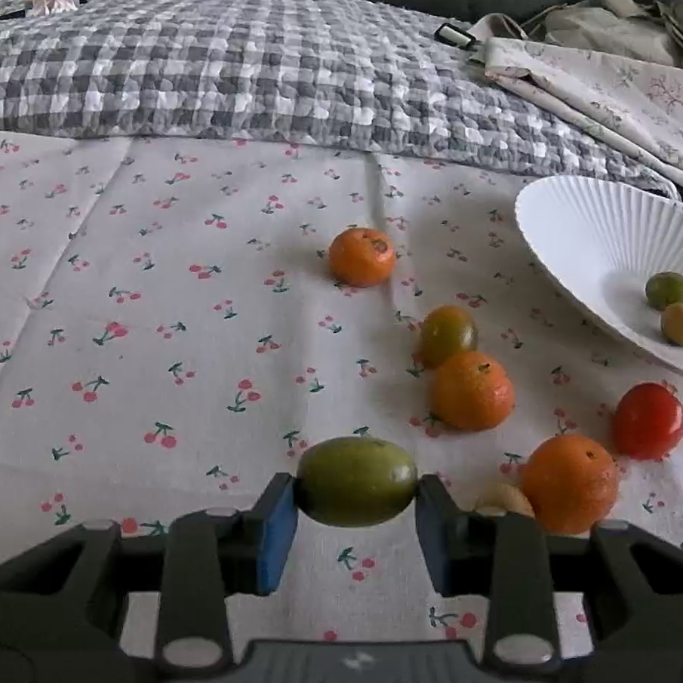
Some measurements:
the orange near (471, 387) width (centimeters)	3.8
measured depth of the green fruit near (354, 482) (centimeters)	13.9
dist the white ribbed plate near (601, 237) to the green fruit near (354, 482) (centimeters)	32.1
